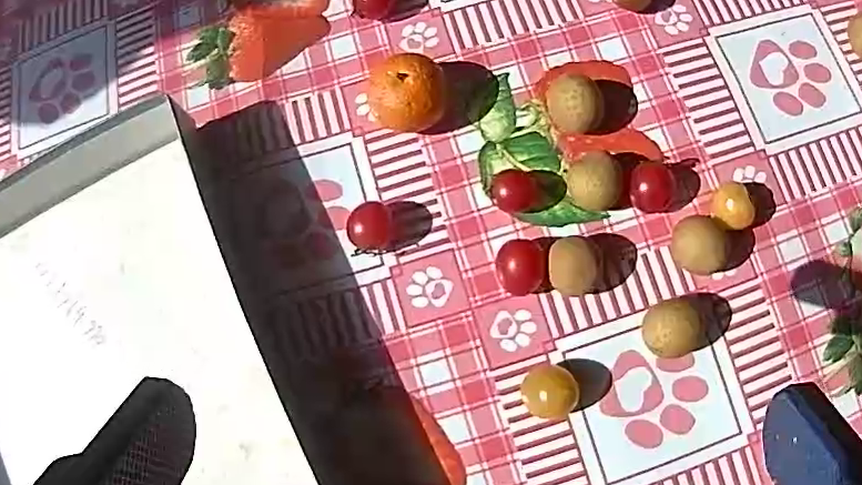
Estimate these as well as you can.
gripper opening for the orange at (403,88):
36mm
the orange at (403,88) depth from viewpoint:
295mm
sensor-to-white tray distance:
297mm
